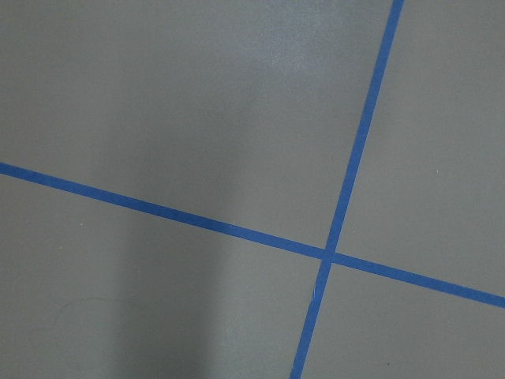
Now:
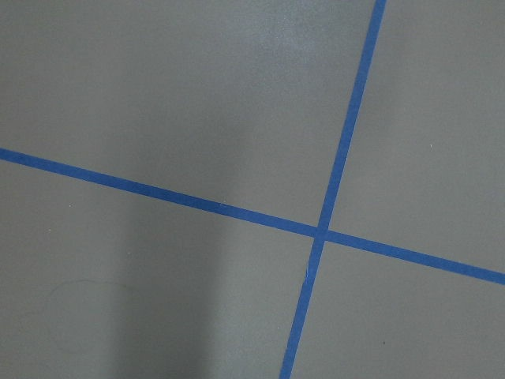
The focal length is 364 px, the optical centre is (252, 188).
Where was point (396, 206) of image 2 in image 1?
[402, 230]
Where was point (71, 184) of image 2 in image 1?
[83, 203]
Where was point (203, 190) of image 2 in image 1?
[213, 211]
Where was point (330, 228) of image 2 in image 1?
[337, 251]
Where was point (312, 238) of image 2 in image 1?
[319, 260]
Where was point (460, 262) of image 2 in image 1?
[464, 286]
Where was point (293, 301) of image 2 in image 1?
[300, 321]
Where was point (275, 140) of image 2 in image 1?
[285, 163]
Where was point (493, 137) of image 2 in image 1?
[498, 164]
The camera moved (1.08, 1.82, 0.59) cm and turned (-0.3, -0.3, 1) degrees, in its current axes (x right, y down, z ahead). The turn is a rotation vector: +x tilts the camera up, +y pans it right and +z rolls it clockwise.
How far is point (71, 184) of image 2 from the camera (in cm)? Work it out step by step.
In image 1: (83, 203)
Lens distortion: small
With the camera's turn undone = (83, 203) rotated by (0.3, 0.3, -1) degrees = (86, 204)
Shift in y = 204 − 184 = 20 px
Pixels from centre = 204 − 188 = 16 px
Depth = (focal length × move down − pixels from centre × move ahead) ÷ shift = (364 × 1.82 − 16 × 0.59) ÷ 20 = (662.48 − 9.44) ÷ 20 = 653.04 ÷ 20 = 32.7 cm
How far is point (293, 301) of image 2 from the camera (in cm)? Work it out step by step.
In image 1: (300, 321)
Lens distortion: small
With the camera's turn undone = (300, 321) rotated by (0.3, 0.3, -1) degrees = (304, 318)
Shift in y = 318 − 301 = 17 px
Pixels from centre = 318 − 188 = 130 px
Depth = (focal length × move down − pixels from centre × move ahead) ÷ shift = (364 × 1.82 − 130 × 0.59) ÷ 17 = (662.48 − 76.7) ÷ 17 = 585.78 ÷ 17 = 34.5 cm
